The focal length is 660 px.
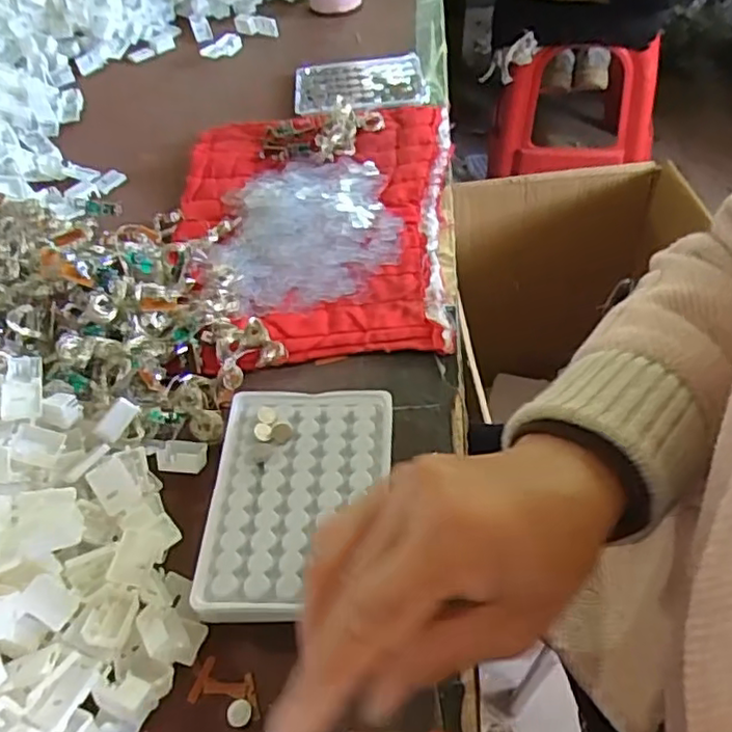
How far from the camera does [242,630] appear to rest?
330 millimetres

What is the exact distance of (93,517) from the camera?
0.357m

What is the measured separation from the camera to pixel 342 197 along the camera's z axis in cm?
53.7

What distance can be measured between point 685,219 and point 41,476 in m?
0.937

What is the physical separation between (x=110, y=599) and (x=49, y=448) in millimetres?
102

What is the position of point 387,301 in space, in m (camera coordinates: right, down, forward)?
(0.016, -0.046, 0.468)

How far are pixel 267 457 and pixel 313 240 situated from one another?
0.205 metres

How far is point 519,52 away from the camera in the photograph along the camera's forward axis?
1357 mm

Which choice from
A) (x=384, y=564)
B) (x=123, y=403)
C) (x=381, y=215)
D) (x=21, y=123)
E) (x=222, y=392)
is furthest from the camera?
(x=21, y=123)

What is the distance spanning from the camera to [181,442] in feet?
1.294

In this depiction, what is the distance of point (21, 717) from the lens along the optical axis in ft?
0.911

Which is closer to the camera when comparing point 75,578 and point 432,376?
point 75,578

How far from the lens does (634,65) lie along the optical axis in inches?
52.32

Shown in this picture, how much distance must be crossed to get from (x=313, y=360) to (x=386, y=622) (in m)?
0.257

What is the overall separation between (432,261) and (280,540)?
0.248 metres

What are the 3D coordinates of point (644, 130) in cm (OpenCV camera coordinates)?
(62.6, -53.0, 147.7)

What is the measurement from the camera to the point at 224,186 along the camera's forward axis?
57.9 centimetres

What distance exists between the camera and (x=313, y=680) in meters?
0.209

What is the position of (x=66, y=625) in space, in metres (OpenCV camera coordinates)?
(-0.141, 0.122, 0.312)

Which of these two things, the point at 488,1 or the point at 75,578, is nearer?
the point at 75,578

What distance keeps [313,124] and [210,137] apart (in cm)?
9.7

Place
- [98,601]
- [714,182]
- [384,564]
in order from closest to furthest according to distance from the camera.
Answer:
1. [384,564]
2. [98,601]
3. [714,182]

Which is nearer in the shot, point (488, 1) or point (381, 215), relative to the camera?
point (381, 215)
